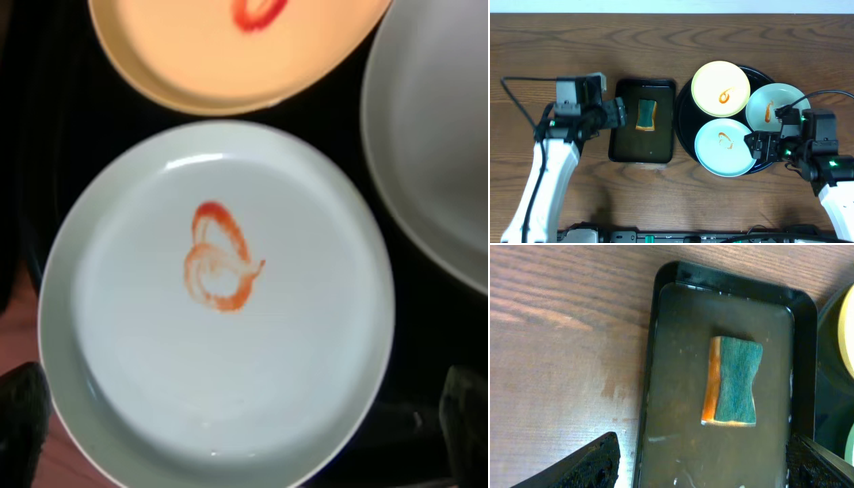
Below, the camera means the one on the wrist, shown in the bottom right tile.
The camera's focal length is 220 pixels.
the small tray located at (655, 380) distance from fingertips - 145 millimetres
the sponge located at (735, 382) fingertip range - 137 millimetres
